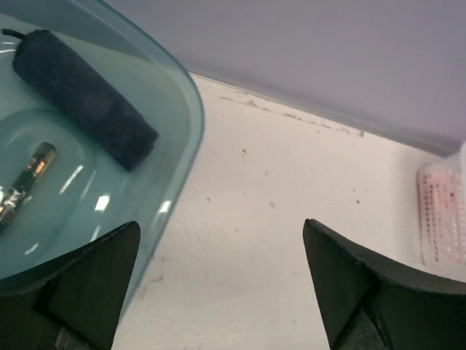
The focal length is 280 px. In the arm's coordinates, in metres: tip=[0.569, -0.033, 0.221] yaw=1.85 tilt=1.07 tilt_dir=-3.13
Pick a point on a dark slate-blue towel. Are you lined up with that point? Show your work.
Dark slate-blue towel: pixel (46, 63)
Spot straight below the gripper: (151, 224)
Offset right in the image ≈ -0.114 m
Offset up in the image ≈ 0.147 m
Image right, in the arm's axes = (cos(yaw), sin(yaw)) = (cos(1.85), sin(1.85)) = (-0.276, 0.961)
Image up, in the arm's axes = (-sin(yaw), cos(yaw)) = (-0.961, -0.276)
Move = offset right * image right + offset up * image up = -0.114 * (-0.276, 0.961) + 0.147 * (-0.961, -0.276) = (-0.110, -0.150) m
New position = tip + move = (0.569, -0.033) + (-0.110, -0.150) = (0.459, -0.183) m
Length of the move = sqrt((-0.110)^2 + (-0.150)^2) = 0.186 m
Lined up (within 0.02 m)? 0.186 >= 0.02, so no
